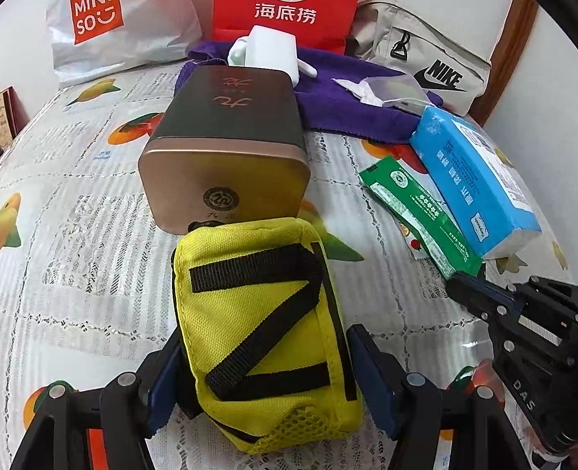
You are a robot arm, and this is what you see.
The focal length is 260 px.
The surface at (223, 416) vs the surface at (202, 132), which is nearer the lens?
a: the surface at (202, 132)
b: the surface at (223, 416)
b: the surface at (223, 416)
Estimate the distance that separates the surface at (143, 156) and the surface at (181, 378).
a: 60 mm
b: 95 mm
b: 95 mm
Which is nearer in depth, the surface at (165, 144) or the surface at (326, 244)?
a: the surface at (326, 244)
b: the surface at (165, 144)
b: the surface at (165, 144)
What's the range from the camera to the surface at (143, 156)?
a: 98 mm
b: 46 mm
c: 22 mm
a: 98 mm
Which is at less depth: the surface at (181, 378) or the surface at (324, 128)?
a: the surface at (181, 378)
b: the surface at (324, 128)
a: the surface at (181, 378)
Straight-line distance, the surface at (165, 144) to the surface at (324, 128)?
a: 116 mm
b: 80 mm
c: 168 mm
c: 168 mm
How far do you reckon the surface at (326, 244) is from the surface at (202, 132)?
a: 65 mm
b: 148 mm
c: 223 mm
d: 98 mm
d: 98 mm
